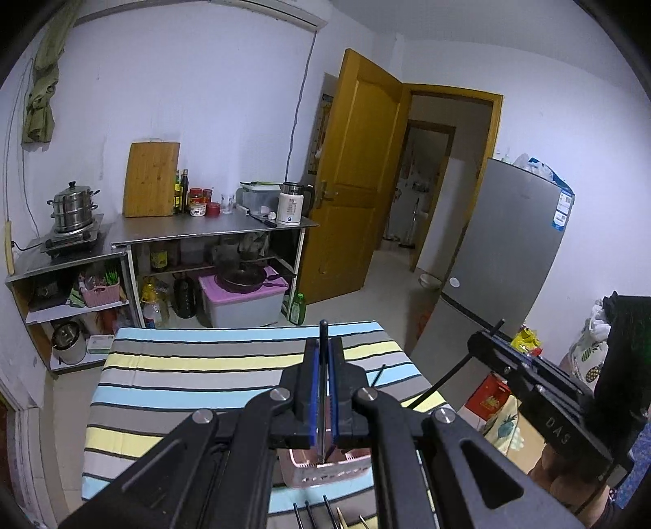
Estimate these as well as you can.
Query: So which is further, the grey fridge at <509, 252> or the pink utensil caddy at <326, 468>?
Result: the grey fridge
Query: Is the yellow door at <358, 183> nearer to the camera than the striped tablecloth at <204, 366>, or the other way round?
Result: the striped tablecloth
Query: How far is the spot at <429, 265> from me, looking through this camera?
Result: 3.01 m
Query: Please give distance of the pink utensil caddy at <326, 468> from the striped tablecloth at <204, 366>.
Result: 0.34 m
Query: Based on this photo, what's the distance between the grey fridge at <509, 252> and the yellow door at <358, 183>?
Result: 1.17 m
